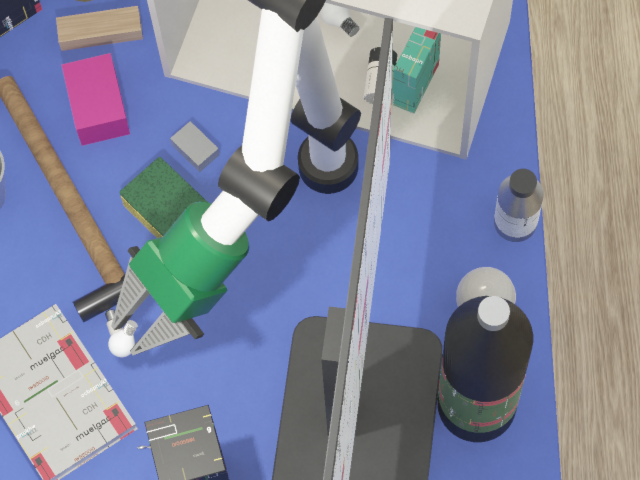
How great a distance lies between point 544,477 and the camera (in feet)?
6.636

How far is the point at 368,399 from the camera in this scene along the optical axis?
6.727 ft

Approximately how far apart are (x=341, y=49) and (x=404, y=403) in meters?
0.448

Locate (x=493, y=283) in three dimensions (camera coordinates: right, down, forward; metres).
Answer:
(0.191, 0.048, 2.038)

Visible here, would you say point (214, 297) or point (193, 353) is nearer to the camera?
point (214, 297)

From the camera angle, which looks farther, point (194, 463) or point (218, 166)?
point (218, 166)

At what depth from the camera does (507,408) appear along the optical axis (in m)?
1.946

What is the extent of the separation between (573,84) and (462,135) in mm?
1090

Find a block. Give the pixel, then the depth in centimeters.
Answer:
[194, 146], 216.0 centimeters

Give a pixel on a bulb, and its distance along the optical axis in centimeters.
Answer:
[339, 18], 219.9 centimeters

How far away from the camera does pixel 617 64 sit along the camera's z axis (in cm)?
316.6

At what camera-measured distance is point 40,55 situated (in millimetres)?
2232

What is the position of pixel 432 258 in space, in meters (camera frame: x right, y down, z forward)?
(0.129, 0.021, 2.121)

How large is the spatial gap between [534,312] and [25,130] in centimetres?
63.0

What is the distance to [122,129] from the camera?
7.129 feet

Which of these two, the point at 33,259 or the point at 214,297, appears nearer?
the point at 214,297

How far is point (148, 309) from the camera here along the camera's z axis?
2.107 metres

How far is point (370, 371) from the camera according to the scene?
6.767ft

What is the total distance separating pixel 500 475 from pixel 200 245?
0.475 meters
